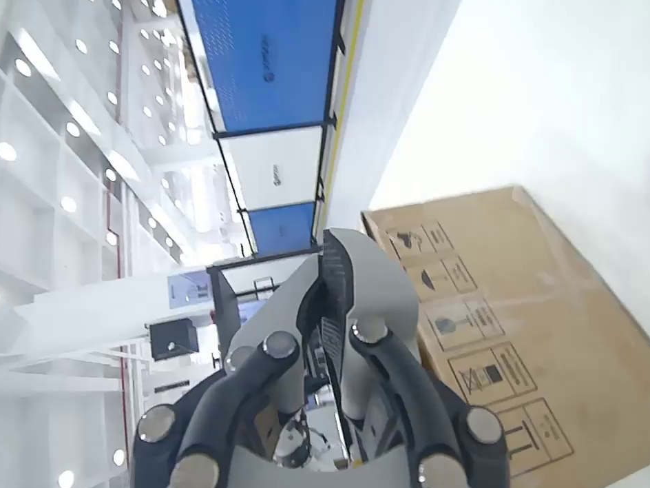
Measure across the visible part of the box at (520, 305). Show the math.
True span ≈ 21.8 cm
Opposite edges: (463, 195), (613, 482)
Span in the image = √((613 - 463)² + (482 - 195)²) = 324 px
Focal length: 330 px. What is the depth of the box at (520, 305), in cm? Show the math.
Depth = focal length × true span / span in the image = 330 × 21.8 / 324 = 22.2 cm
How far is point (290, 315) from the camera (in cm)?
9.7
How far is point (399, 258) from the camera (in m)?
0.256
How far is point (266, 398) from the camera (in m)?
0.077
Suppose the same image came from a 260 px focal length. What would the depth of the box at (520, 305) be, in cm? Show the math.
Depth = focal length × true span / span in the image = 260 × 21.8 / 324 = 17.5 cm
